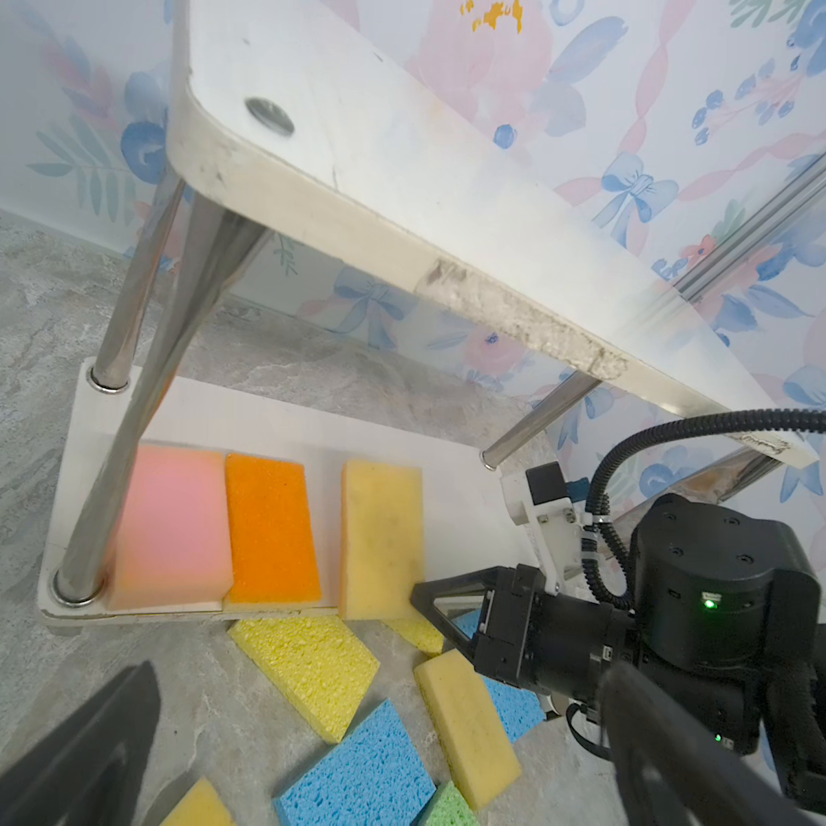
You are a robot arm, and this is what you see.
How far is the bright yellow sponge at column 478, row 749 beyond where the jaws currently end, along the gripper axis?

7.5 inches

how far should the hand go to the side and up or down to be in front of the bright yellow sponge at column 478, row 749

3.6 inches to the right, 14.1 inches down

